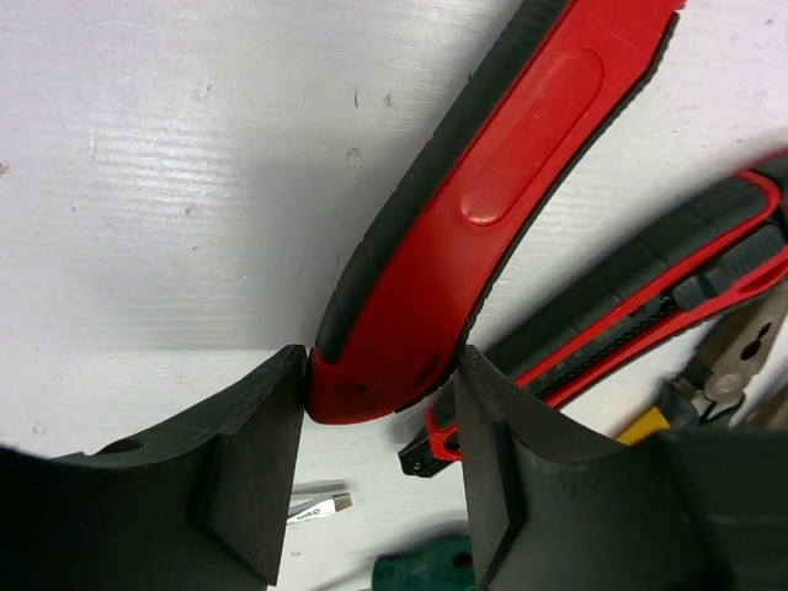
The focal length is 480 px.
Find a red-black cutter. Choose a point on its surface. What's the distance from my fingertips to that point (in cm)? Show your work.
Where the fingertips would meet: at (377, 355), depth ≈ 14.9 cm
Red-black cutter: at (568, 64), depth ≈ 10.2 cm
Ahead = object depth − fingertip depth = 10.2 − 14.9 = -4.7 cm
Right of the fingertips ≈ 4.3 cm
Down from the fingertips ≈ -6.7 cm
Total distance = √(ahead² + right² + down²) = √((-4.7)² + 4.3² + (-6.7)²) = 9.2 cm
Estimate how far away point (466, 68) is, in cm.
11.5
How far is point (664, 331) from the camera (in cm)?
15.0
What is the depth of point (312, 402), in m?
0.140
